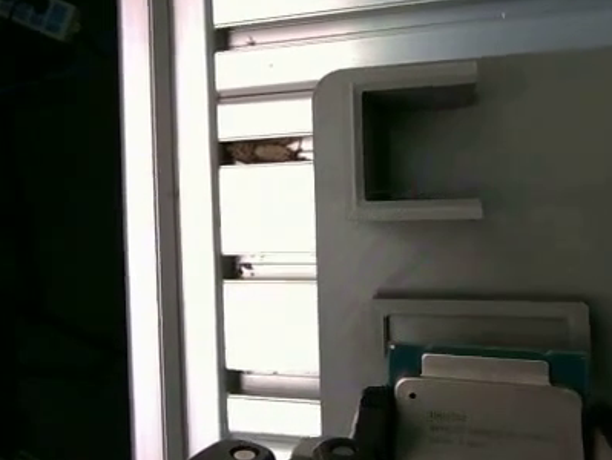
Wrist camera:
> Point (462, 224) closer than 8.5 cm to the lens? Reply YES or NO.
NO.
> Tell me the distance from the viewpoint to point (183, 224). Report lengths in cm.
Depth: 20.6 cm.
> Estimate the distance between the camera and point (483, 289). Report lengths in cm.
Looks like 18.1 cm.
